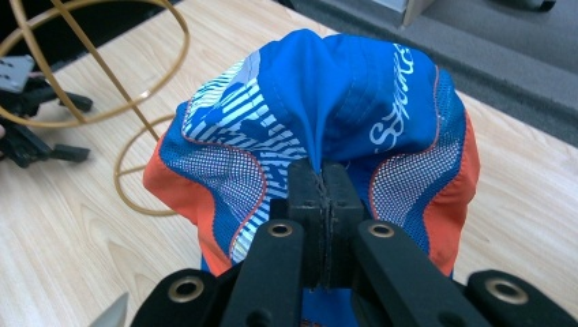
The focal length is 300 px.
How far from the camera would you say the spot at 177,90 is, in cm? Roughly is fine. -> The spot at 177,90 sits about 47 centimeters away.
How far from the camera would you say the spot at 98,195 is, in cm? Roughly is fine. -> 38 centimeters, roughly.
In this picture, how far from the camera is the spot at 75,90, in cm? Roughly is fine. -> Looks like 49 centimeters.
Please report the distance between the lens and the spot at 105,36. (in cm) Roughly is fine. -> Close to 151 centimeters.
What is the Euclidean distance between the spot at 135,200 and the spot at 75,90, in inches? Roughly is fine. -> 10 inches
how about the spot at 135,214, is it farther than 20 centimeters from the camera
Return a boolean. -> true
